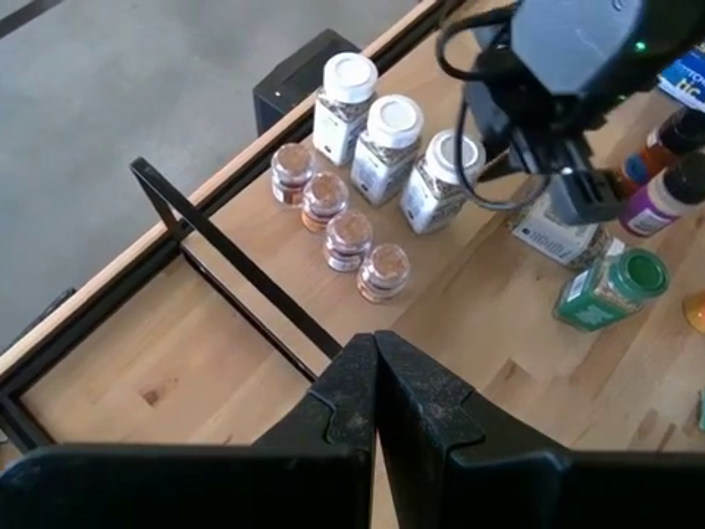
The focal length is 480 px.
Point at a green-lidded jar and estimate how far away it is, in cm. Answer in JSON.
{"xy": [623, 281], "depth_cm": 39.3}
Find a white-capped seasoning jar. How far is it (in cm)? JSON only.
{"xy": [434, 199], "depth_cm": 39.3}
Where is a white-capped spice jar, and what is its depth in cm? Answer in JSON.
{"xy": [388, 141], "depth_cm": 38.3}
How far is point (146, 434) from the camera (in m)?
0.431
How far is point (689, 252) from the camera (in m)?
0.529
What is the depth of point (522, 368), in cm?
46.9
